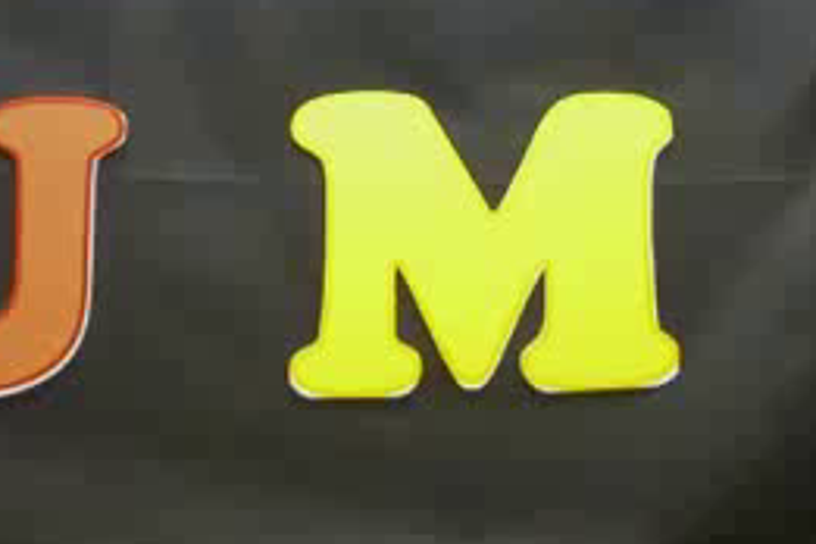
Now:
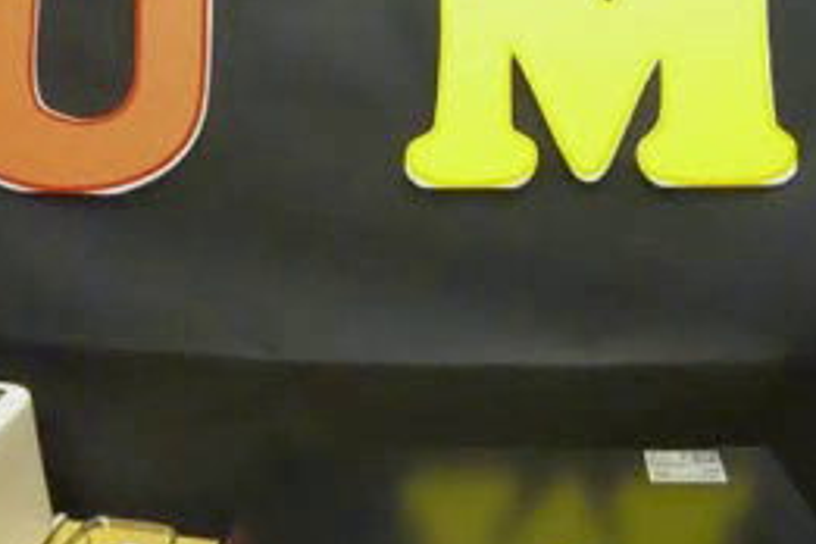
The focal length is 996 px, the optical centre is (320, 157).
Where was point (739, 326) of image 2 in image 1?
[619, 518]
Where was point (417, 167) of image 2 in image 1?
[301, 378]
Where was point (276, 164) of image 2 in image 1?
[160, 371]
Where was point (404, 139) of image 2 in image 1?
[289, 350]
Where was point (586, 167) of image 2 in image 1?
[469, 375]
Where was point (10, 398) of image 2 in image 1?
out of view
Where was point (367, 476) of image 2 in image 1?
out of view
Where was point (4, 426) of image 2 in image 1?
out of view
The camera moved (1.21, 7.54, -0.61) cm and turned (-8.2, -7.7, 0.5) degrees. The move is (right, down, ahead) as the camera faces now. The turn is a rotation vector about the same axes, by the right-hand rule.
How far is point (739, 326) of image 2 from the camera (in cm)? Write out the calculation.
In image 1: (619, 518)
Lens distortion: too large to triangulate
Estimated depth ≈ 75.2 cm
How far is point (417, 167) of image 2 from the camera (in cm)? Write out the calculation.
In image 1: (301, 378)
Lens distortion: too large to triangulate
Estimated depth ≈ 79.0 cm
